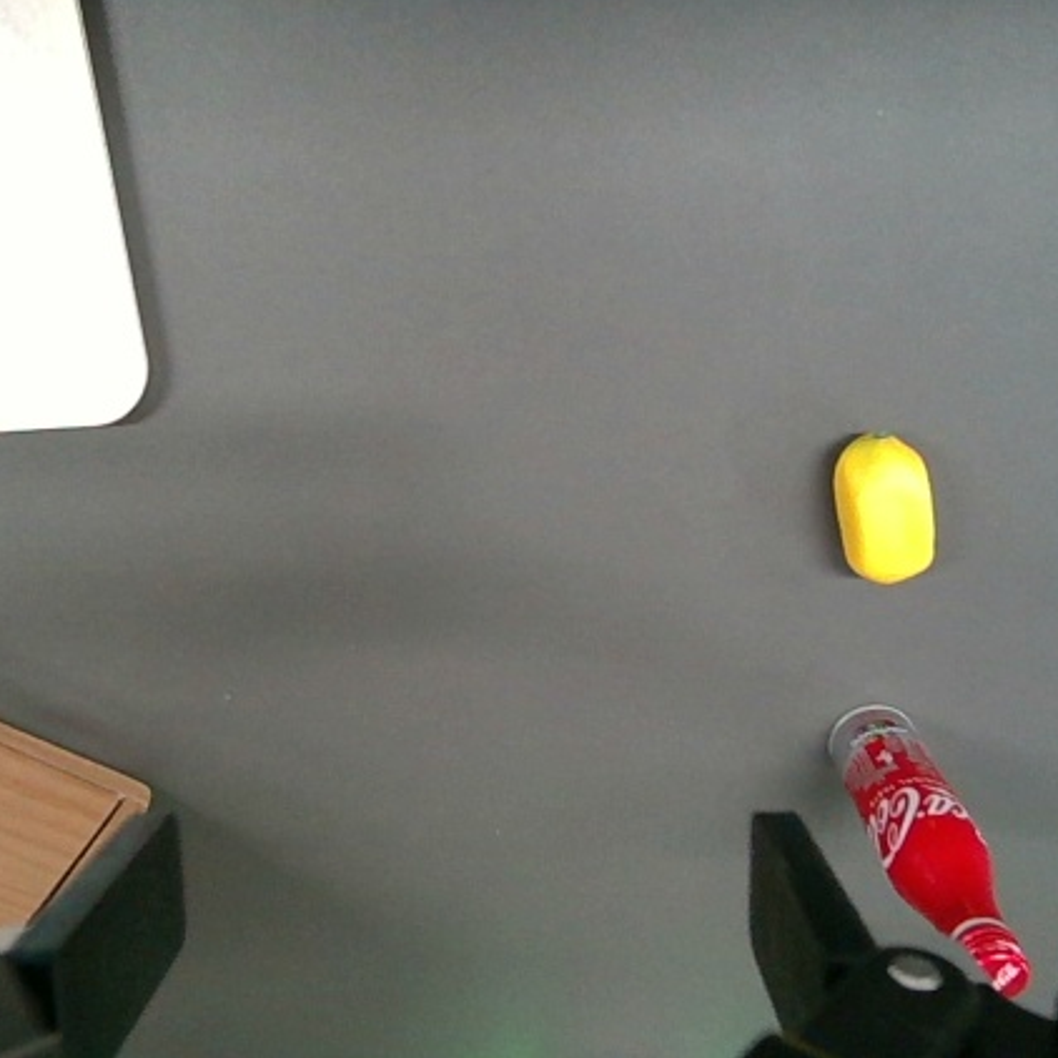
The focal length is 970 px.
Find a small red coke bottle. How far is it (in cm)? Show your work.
Position in the image: (918, 823)
Endpoints: (889, 876), (978, 831)
Size in pixels = √((978 − 889)² + (876 − 831)²) = 100 px
Real size ≈ 4.9 cm
Depth = focal length × real size ÷ size in pixels = 970 × 4.9 ÷ 100 = 47.5 cm
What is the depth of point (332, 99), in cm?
48.2
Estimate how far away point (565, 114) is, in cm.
48.1
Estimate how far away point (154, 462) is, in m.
0.54
